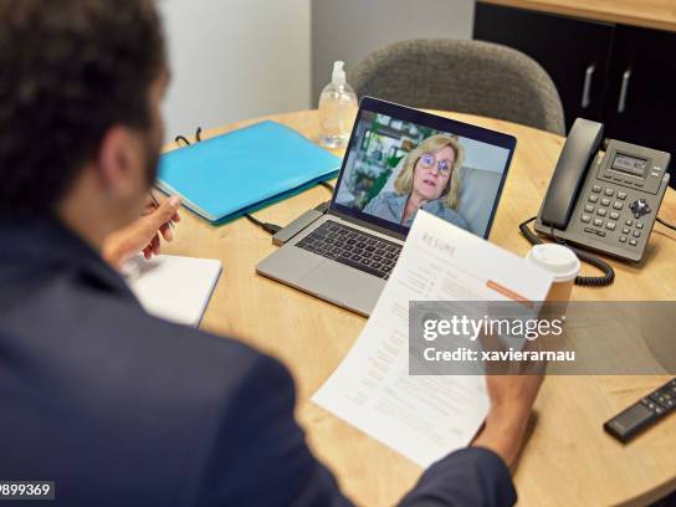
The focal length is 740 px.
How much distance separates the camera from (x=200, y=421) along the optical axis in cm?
55

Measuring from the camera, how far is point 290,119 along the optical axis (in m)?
1.80

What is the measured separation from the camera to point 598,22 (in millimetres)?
2312

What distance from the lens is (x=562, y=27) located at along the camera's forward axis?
2392 mm

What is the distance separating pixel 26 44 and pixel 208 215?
0.85 metres

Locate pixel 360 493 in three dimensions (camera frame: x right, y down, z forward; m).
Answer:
(0.03, 0.28, 0.86)

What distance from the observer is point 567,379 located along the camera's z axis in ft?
3.39

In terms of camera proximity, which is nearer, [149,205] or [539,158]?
[149,205]

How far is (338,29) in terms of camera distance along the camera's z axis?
2971mm

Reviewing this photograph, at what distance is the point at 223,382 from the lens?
0.57 m

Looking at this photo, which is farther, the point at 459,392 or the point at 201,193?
the point at 201,193

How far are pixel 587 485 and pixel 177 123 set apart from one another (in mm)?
2066

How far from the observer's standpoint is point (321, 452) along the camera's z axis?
912 millimetres

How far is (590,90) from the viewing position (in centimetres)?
244

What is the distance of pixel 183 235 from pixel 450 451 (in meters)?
0.67

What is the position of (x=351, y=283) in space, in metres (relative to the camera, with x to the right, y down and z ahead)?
(0.02, 0.05, 1.19)

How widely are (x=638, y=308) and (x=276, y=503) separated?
2.49 feet

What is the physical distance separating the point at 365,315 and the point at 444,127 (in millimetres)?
339

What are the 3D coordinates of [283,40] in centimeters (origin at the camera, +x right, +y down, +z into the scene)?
(-21, -82, 286)

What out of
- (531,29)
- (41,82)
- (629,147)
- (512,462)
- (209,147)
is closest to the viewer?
(41,82)

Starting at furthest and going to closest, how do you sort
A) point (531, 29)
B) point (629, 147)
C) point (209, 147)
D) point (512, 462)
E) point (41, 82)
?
1. point (531, 29)
2. point (209, 147)
3. point (629, 147)
4. point (512, 462)
5. point (41, 82)

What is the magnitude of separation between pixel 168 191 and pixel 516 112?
98 centimetres
